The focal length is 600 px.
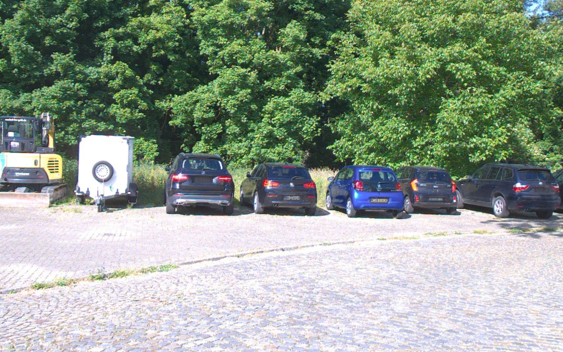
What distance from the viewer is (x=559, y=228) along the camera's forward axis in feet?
55.0

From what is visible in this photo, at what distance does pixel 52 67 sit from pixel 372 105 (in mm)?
15008

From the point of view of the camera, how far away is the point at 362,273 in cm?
859

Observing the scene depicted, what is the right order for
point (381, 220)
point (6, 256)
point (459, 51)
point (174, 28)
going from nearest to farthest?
point (6, 256) → point (381, 220) → point (459, 51) → point (174, 28)

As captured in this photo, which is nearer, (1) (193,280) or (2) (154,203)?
(1) (193,280)

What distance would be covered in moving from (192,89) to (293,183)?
70.1ft

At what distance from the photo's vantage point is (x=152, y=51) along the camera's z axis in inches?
1200

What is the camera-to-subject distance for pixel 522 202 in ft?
62.0

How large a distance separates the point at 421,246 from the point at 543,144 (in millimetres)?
32470

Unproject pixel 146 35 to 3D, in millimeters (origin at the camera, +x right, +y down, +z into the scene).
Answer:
(-6517, -6463, 28624)

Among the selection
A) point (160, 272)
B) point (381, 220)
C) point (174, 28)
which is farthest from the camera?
point (174, 28)

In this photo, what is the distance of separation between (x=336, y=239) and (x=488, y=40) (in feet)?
65.4

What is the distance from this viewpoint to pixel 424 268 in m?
9.14

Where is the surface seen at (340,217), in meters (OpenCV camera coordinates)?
(1.67, 1.12, 17.10)

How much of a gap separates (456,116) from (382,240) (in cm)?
1412

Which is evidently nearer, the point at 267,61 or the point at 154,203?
the point at 154,203

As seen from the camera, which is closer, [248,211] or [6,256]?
[6,256]

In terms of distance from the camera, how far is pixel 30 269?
8.39 metres

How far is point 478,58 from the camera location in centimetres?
2552

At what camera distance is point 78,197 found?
18049 millimetres

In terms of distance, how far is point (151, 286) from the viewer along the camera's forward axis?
7343 mm

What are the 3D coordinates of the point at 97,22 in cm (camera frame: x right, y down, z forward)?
(-878, -697, 2820)

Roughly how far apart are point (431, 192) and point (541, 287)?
1108cm
